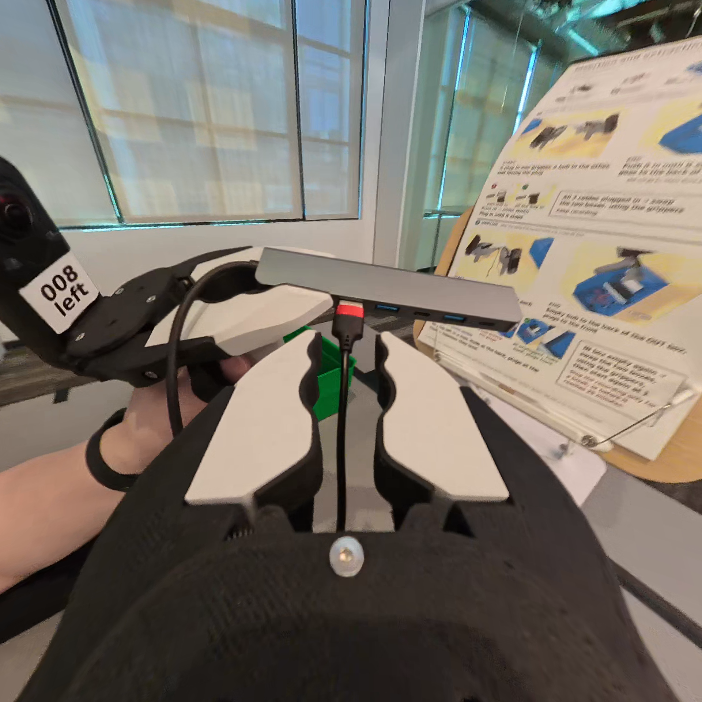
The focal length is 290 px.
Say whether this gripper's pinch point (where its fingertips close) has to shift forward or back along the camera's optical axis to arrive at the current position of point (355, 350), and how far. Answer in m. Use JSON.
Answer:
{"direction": "forward", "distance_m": 0.575}

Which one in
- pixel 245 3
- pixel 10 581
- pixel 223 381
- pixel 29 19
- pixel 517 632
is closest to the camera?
pixel 517 632

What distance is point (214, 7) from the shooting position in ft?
6.707

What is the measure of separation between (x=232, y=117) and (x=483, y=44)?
10.798 ft

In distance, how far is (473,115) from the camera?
3.864 meters

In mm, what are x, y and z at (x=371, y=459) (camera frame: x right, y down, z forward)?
(30, 160, 435)

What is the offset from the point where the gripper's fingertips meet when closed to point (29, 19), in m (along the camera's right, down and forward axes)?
(-1.777, -1.828, 1.485)

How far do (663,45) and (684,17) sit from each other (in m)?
5.782

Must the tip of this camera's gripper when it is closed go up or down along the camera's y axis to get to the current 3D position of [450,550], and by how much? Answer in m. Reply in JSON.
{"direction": "down", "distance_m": 0.041}

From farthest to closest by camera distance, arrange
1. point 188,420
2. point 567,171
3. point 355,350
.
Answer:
point 355,350 > point 567,171 > point 188,420

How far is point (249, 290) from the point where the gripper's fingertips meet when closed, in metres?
0.075

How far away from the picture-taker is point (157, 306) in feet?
0.538

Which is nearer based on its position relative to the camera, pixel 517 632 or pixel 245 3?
pixel 517 632

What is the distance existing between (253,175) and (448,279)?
118.32 inches

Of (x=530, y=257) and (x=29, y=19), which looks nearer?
(x=530, y=257)

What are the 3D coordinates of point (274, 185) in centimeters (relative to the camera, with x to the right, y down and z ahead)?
(-71.2, -153.5, 272.6)

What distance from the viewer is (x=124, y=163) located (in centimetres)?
207.7

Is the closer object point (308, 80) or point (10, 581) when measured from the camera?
point (10, 581)

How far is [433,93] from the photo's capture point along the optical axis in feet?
9.506

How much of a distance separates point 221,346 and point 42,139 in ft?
9.239

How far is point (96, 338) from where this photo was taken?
6.09 inches

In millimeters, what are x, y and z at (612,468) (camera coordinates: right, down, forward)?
(384, 172, 433)

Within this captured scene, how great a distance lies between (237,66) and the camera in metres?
2.240

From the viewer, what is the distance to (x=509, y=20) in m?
3.493

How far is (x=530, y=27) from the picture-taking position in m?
3.575

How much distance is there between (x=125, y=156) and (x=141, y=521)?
2.891 m

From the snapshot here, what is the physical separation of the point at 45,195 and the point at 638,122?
2.914 meters
